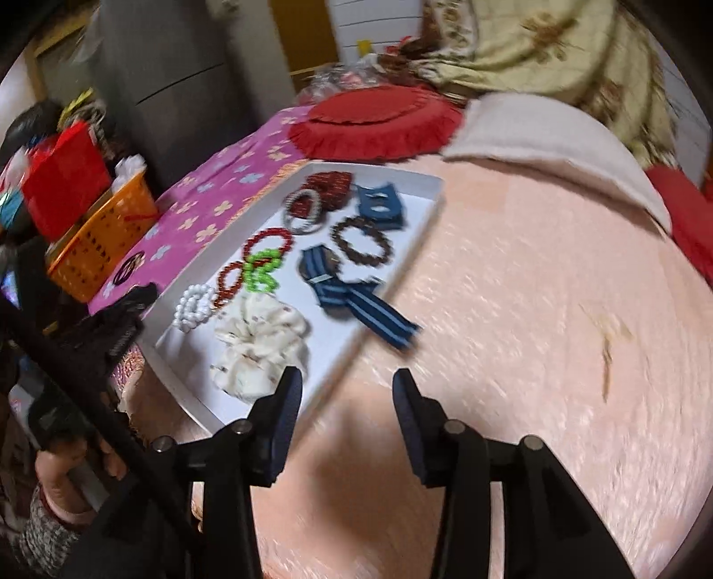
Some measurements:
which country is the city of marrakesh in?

morocco

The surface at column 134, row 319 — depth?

14.3cm

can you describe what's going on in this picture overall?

a shallow white tray of small accessories sits on a shiny peach-coloured surface, with black gripper fingers in the foreground. cushions and draped fabric are at the back, and there's some clutter with a basket on the left. someone's hand is also visible at the lower left, near some dark equipment.

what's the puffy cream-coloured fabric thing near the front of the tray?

a scrunchie

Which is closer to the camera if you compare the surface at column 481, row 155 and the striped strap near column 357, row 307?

The striped strap near column 357, row 307

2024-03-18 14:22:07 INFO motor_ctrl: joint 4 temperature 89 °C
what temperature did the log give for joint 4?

the log gave 89 °C for joint 4.

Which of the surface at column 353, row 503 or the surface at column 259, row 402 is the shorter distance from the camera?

The surface at column 259, row 402

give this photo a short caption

gripper reaching toward a tray of hair ties and bracelets

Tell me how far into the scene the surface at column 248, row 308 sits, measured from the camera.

20.7cm

